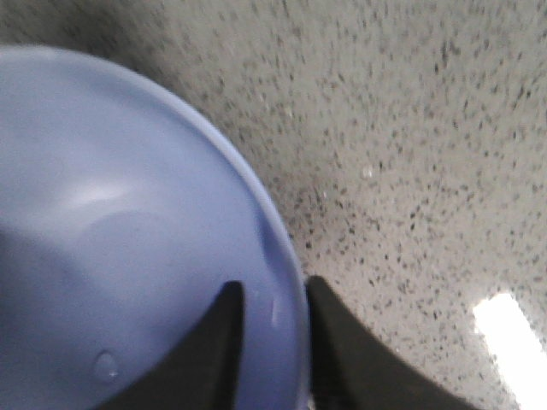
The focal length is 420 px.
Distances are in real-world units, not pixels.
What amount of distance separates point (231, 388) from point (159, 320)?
84 mm

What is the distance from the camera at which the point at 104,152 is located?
155 mm

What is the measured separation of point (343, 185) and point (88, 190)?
0.103 metres

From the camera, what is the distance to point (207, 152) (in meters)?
0.155

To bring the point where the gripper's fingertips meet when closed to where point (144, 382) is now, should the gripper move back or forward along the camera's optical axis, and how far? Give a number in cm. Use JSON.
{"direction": "back", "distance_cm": 4.9}

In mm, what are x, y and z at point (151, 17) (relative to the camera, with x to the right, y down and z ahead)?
(-53, -76, 179)

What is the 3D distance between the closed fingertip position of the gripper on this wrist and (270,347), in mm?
15

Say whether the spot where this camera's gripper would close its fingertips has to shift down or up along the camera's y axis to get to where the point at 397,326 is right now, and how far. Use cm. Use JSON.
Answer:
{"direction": "down", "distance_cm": 2.2}

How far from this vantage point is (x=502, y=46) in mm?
170

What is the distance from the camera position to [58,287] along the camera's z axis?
0.171m

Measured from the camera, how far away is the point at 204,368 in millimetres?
80

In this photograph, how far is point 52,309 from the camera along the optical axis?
0.169m

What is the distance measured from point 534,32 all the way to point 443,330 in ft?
0.413

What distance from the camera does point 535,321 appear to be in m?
0.169

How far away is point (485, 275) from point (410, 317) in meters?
0.035

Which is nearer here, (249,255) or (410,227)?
(249,255)

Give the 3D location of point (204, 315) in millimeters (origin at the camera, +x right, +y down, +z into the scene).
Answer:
(-16, 26, 92)

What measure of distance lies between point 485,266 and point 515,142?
0.051m

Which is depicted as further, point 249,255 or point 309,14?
point 309,14

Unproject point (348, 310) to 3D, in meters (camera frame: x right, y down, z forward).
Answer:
(0.016, 0.026, 0.094)

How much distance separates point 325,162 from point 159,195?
70 millimetres

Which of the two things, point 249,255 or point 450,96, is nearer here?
point 249,255

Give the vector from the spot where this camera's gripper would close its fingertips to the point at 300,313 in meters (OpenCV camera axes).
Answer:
(0.005, -0.001, -0.008)

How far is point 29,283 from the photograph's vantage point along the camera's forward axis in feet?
0.551

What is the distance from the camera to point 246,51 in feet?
0.585
